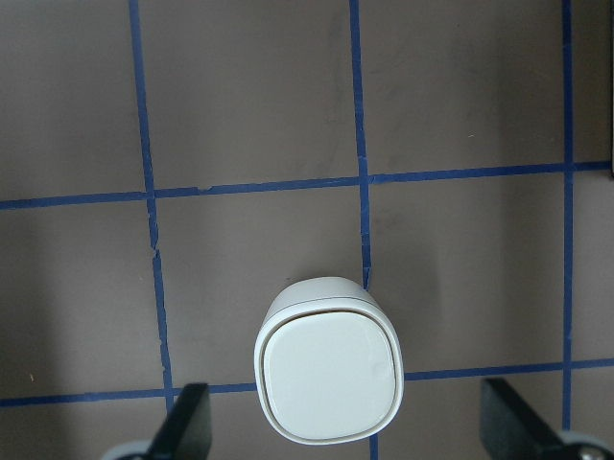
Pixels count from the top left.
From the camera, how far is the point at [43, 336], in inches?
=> 20.6
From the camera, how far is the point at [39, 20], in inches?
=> 18.7
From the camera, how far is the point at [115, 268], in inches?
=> 20.2
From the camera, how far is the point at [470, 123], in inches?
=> 19.5
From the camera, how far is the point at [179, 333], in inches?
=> 20.6
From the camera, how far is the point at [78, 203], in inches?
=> 19.8
